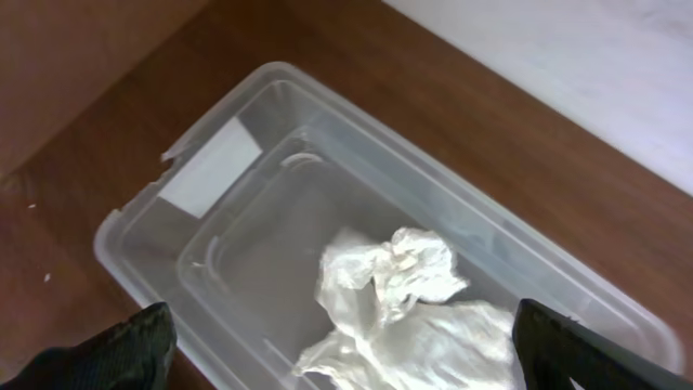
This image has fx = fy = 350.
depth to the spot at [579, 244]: 31.2 cm
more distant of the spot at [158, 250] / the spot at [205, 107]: the spot at [205, 107]
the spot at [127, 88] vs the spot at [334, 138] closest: the spot at [334, 138]
